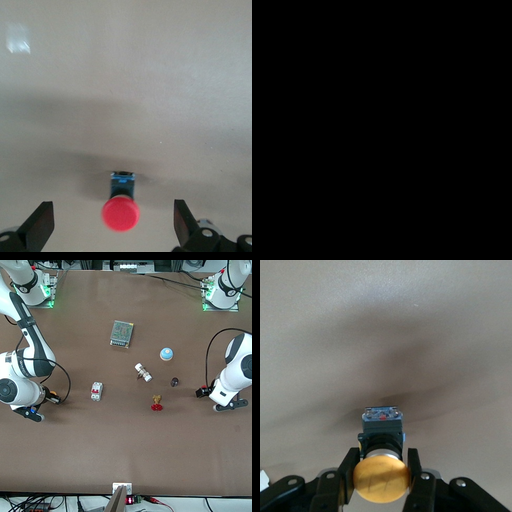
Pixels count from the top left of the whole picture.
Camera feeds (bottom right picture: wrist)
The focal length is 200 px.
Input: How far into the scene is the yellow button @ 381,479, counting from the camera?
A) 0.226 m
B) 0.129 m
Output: B
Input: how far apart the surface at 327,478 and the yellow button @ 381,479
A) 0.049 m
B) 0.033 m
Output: B
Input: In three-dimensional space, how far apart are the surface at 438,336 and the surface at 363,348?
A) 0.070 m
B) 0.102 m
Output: A
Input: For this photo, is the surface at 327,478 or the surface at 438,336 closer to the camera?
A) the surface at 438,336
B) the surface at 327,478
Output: B
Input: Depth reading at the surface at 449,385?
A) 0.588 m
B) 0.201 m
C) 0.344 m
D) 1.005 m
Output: B
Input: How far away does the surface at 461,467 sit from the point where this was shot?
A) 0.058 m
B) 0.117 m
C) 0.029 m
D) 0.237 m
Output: D
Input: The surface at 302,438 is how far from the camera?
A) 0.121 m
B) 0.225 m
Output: B
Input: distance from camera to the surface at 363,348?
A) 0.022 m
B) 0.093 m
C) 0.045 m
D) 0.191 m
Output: D
